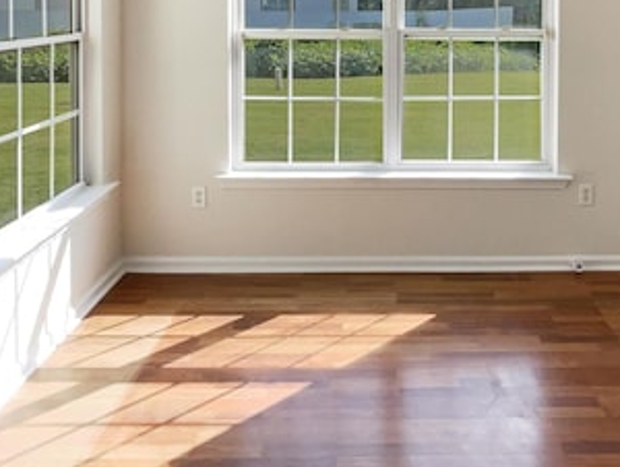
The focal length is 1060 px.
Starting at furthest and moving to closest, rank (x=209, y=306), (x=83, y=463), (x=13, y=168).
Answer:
1. (x=209, y=306)
2. (x=13, y=168)
3. (x=83, y=463)

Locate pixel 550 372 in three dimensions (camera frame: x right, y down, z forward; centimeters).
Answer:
(94, 54, 410)

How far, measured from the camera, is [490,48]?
5.68 metres

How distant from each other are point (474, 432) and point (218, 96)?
275cm

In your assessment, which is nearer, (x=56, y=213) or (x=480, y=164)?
(x=56, y=213)

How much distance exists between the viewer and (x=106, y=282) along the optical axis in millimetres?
5469

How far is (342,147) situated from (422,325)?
1398 millimetres

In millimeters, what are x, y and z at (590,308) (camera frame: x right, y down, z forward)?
(1330, 360, 4967)

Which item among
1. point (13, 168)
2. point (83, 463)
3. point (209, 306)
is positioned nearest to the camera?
point (83, 463)

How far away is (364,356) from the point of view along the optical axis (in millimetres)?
4375

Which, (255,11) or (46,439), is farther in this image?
(255,11)

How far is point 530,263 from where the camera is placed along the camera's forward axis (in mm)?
5718

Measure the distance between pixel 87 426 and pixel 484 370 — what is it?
1.50 m

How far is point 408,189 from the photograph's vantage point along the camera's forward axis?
5700 millimetres

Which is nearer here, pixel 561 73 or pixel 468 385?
pixel 468 385

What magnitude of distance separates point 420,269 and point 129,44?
6.46ft

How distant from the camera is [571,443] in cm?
345

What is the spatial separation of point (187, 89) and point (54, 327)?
5.37ft

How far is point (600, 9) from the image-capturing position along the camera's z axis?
5.46 meters

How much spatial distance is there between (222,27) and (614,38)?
2099 mm

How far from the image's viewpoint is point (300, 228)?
577cm

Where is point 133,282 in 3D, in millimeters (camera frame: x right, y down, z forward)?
(-909, 246, 5621)

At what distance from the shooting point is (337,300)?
522 cm
